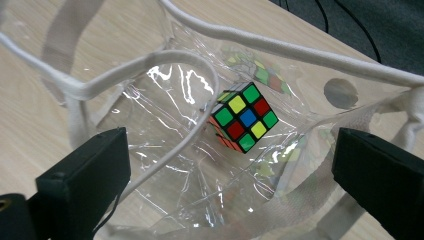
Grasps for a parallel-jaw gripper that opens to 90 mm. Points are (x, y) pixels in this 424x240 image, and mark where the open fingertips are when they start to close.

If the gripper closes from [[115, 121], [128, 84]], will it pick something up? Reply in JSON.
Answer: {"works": false, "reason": "slips"}

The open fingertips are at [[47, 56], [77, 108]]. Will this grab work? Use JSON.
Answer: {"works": false, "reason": "finger_hits_object"}

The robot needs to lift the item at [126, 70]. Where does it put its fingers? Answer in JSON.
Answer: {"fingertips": [[24, 60], [141, 95]]}

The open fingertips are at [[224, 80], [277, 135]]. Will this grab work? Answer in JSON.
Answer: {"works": true}

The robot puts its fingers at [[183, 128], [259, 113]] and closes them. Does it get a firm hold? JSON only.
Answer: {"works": false, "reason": "finger_hits_object"}

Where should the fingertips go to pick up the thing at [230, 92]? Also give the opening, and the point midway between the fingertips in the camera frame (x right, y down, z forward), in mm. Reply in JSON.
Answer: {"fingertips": [[204, 128], [279, 111]], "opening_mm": 88, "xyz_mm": [34, 0, 243]}

